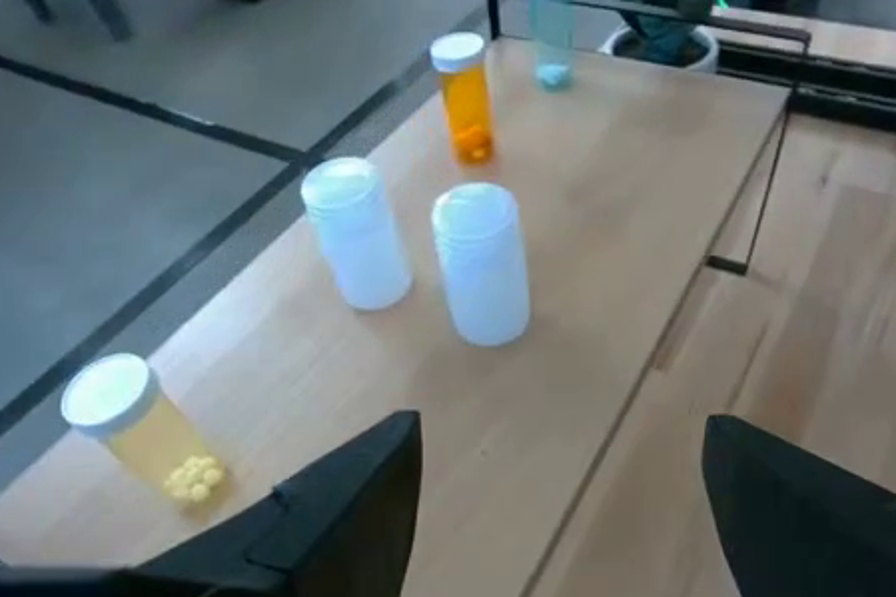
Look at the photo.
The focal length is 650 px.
Measuring the white cap at x=110, y=394's sideways offset from the gripper along the camera's left-to-right axis, is it positive or negative?
Options: negative | positive
=> negative
In top-left-origin pixel coordinates, would checking whether the y of the yellow-pill bottle at x=457, y=50 exceeds the y of the white cap at x=110, y=394 return true?
Options: yes | no
=> no
So that the arms' paths don't cross, which object should the right-hand arm in the image handle, the white cap at x=110, y=394 or the yellow-pill bottle at x=457, y=50?
Options: the yellow-pill bottle | the white cap
=> the yellow-pill bottle
If the photo is rotated 90 degrees clockwise, which ends up farther left: the yellow-pill bottle at x=457, y=50 or the white cap at x=110, y=394?
Options: the white cap | the yellow-pill bottle
=> the white cap
Of the yellow-pill bottle at x=457, y=50 and the white cap at x=110, y=394, is the yellow-pill bottle at x=457, y=50 the one that isn't nearer the camera?
Options: yes | no
=> yes
